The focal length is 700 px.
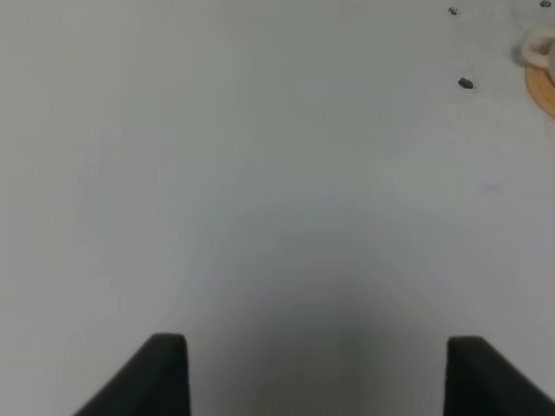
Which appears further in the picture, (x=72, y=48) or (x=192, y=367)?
(x=72, y=48)

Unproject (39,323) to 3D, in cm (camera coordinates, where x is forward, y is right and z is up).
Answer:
(34.5, -11.4, -5.5)

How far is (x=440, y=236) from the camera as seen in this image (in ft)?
1.233

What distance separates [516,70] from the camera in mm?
438

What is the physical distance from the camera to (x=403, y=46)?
1.461ft

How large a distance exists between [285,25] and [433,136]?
0.400 ft

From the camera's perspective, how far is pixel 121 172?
1.277 feet

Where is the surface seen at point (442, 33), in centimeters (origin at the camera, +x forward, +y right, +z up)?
(45.2, 10.8, 11.4)

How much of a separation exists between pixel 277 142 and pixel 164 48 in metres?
0.098

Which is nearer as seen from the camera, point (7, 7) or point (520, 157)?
point (520, 157)

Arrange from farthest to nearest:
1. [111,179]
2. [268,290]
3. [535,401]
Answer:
1. [111,179]
2. [268,290]
3. [535,401]

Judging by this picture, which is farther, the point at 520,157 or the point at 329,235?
the point at 520,157

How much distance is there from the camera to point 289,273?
0.362 m

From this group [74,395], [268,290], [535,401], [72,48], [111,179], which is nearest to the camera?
[535,401]

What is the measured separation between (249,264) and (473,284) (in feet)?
0.383

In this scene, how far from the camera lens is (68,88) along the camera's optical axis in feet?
1.369

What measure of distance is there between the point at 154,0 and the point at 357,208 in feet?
0.647

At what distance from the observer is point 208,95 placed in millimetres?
418

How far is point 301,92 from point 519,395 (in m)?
0.338

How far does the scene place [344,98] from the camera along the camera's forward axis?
1.383 ft

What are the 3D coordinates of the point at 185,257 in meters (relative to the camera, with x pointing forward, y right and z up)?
(0.365, -0.048, -0.026)

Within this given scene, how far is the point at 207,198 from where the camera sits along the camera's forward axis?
1.256 feet

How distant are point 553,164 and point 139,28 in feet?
0.871
